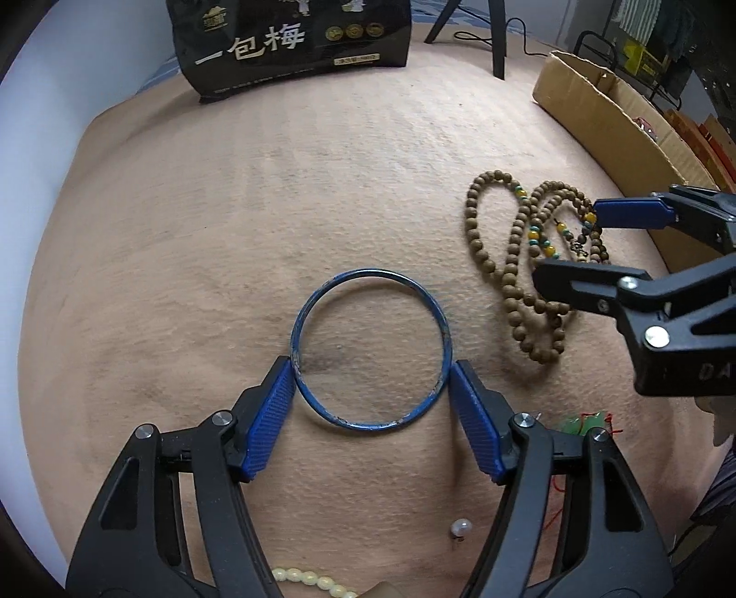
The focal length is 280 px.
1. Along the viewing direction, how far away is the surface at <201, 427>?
67 mm
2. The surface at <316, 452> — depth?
102 mm
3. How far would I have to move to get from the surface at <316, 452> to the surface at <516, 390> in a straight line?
90 mm
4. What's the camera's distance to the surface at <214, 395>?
110 mm
